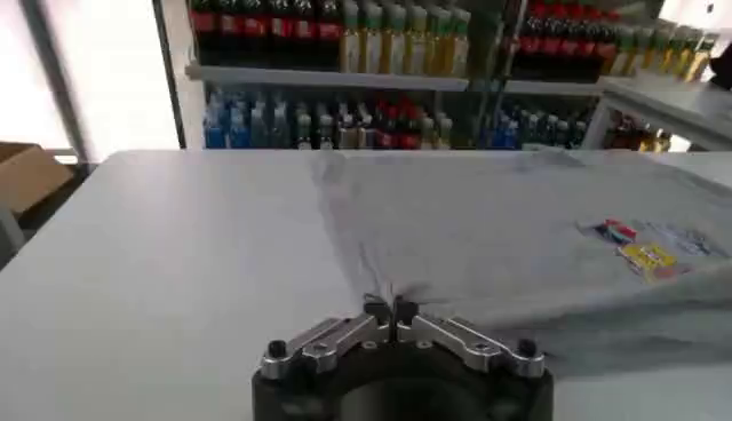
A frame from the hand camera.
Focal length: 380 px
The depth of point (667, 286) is 32.3 cm.
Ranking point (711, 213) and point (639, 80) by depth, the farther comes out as point (639, 80).
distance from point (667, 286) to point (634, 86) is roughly 104.9 cm
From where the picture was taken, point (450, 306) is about 28.1 cm away.
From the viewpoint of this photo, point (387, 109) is 130.1 cm away.
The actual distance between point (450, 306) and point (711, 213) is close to 41.6 cm.
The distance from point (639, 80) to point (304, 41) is 100.5 cm.
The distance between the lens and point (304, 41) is 113.1 cm.
